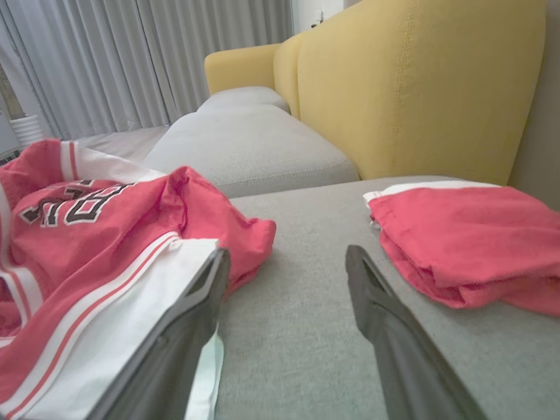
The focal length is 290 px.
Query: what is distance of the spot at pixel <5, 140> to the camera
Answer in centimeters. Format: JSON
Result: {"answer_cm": 238.2}
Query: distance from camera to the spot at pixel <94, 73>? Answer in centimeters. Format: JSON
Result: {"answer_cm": 328.1}
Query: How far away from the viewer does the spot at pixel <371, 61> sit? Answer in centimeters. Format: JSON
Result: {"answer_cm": 60.7}
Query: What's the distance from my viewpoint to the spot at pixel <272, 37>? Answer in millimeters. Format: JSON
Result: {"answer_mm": 3360}
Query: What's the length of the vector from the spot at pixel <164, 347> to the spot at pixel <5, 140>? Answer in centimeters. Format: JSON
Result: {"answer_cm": 328.7}
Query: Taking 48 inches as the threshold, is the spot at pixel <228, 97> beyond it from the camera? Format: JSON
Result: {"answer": true}
